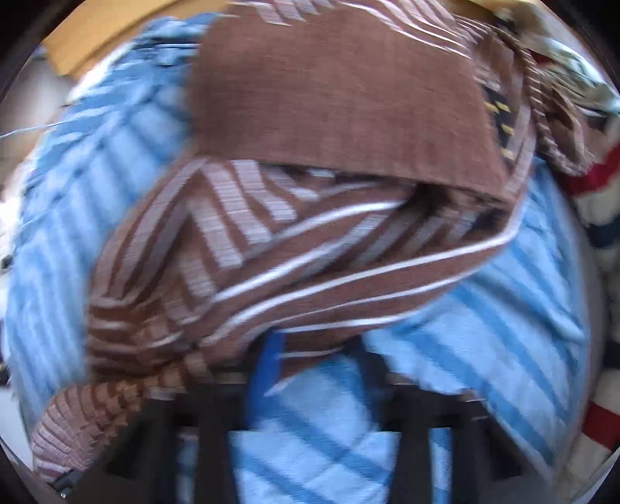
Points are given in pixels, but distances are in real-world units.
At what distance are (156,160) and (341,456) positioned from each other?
11.05 inches

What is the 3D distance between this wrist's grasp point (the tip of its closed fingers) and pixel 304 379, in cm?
2.7

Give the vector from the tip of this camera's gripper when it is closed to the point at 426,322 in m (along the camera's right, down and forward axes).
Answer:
(0.071, -0.005, 0.006)

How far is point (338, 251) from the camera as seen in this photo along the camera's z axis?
0.308 feet

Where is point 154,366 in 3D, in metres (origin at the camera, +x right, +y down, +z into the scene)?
(-0.081, 0.049, 0.097)

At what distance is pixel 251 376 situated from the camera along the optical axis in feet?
0.24

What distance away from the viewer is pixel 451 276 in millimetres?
89

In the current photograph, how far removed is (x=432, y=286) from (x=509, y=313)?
10.6cm

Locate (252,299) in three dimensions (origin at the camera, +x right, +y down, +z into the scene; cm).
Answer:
(-2.3, 1.1, 9.0)

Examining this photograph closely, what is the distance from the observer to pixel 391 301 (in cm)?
9.4

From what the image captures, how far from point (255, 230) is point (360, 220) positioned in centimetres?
4.1

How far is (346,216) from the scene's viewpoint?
9.0 cm

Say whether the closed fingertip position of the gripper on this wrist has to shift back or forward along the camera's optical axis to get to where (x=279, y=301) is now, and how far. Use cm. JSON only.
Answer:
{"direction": "back", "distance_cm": 3.8}

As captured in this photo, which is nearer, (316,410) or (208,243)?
(208,243)

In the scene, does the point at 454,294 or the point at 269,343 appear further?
the point at 454,294

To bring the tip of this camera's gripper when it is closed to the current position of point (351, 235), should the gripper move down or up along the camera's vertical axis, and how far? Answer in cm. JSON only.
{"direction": "up", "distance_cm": 5.1}

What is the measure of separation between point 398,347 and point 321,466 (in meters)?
0.09

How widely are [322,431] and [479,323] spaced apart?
0.12 m

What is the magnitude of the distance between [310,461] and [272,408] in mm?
42

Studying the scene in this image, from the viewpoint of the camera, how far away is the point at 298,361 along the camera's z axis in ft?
0.36

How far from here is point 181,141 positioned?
0.18 m

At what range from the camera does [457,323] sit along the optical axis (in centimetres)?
13.2

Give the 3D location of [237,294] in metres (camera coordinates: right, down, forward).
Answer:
(-0.028, 0.009, 0.089)

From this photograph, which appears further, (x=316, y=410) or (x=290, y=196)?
(x=316, y=410)

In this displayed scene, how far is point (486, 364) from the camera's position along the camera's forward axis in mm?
121
